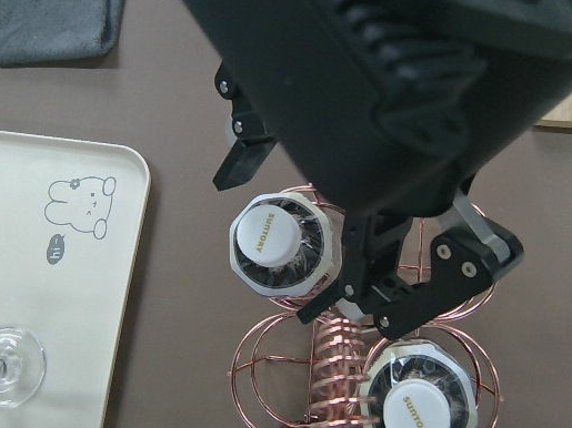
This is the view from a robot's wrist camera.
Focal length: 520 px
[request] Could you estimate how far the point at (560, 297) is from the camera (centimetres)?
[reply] Depth: 44.8 centimetres.
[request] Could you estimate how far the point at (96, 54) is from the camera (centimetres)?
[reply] Depth: 50.7 centimetres.
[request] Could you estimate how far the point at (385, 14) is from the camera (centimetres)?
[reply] Depth: 8.1 centimetres.
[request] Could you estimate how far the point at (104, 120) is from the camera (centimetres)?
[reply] Depth: 50.7 centimetres.
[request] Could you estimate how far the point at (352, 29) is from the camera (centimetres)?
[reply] Depth: 8.1 centimetres.
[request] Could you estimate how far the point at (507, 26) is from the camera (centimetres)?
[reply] Depth: 8.2 centimetres.
